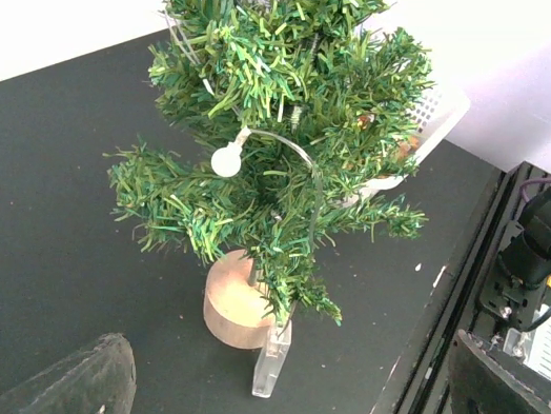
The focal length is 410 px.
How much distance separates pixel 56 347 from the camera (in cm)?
39.6

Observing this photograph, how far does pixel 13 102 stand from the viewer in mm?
622

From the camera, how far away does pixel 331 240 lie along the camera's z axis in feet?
1.736

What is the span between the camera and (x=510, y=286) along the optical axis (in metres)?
0.538

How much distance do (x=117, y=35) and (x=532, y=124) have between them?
2.608 feet

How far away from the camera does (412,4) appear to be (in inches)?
29.86

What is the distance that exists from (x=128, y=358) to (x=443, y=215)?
0.612 metres

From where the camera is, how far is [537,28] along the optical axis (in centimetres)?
66.2

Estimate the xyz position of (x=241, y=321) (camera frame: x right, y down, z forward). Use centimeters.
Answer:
(-3.2, 11.0, 39.4)

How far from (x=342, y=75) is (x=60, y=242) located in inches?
15.07

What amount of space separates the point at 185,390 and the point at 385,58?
0.335m

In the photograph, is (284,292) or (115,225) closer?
(284,292)

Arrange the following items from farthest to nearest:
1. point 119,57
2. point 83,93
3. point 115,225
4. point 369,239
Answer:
point 119,57 > point 83,93 > point 369,239 > point 115,225

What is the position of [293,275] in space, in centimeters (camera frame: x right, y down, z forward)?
(1.1, 4.1, 24.9)

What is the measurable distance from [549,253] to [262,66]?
460 millimetres

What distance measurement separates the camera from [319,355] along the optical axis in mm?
437

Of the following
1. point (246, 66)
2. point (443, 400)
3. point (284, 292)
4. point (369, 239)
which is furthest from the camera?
point (369, 239)

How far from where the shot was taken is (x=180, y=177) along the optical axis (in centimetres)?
28.1

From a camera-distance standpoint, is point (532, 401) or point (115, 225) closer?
point (532, 401)

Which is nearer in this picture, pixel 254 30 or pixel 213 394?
pixel 254 30

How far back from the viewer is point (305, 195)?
0.756ft

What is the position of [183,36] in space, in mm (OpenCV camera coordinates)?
(-47, -87, 214)

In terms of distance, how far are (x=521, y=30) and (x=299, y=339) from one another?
0.630m
